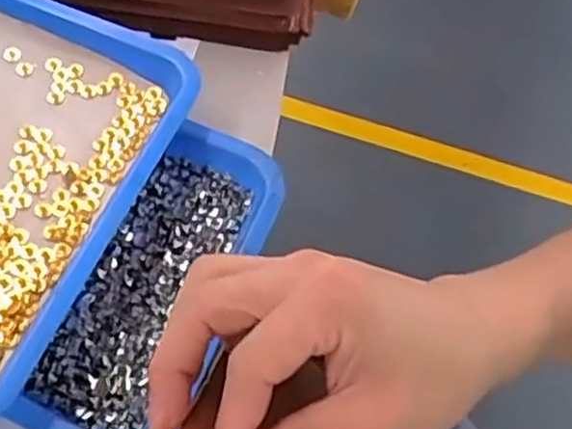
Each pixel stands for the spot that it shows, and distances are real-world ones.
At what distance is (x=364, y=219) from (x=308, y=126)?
0.719 feet

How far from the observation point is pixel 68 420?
37.8 cm

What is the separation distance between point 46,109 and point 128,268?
0.120 m

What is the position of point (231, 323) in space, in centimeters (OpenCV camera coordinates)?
(-2.3, 4.2, 29.3)

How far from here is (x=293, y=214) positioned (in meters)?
1.498

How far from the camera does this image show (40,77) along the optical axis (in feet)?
1.563

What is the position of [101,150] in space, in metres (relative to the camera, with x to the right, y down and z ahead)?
(-0.117, -0.041, 0.453)

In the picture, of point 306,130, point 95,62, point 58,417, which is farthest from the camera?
point 306,130

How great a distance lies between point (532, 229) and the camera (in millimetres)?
1474

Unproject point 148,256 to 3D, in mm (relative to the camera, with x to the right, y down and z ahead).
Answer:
(-86, 26, 447)

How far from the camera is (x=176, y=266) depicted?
445 mm

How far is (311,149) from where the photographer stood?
1.447 meters

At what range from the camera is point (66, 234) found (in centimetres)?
41.5

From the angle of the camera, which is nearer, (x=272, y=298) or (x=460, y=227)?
(x=272, y=298)

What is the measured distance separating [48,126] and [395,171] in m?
1.055

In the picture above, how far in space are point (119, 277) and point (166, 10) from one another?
0.213 metres

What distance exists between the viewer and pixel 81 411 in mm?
386

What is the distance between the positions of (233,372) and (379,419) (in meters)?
0.057

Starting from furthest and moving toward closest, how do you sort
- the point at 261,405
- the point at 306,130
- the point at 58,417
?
the point at 306,130, the point at 58,417, the point at 261,405

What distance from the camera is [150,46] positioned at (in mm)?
477

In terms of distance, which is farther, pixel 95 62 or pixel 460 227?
pixel 460 227

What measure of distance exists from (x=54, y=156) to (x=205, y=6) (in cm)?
16.9
